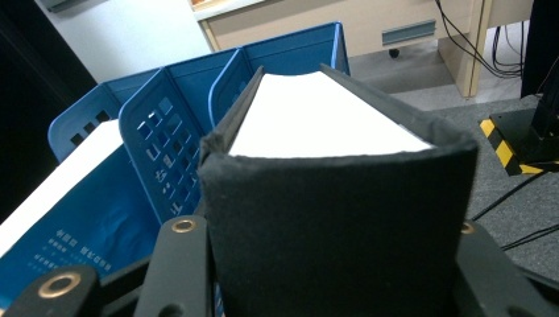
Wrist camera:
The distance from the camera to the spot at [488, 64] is 1.413 meters.
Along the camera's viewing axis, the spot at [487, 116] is 1.308 meters out.
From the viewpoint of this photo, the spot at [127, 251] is 0.257 meters away.
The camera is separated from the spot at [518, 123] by 1.195 meters.
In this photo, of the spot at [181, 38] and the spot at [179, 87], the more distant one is the spot at [181, 38].
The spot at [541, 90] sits 1.041 meters from the camera.
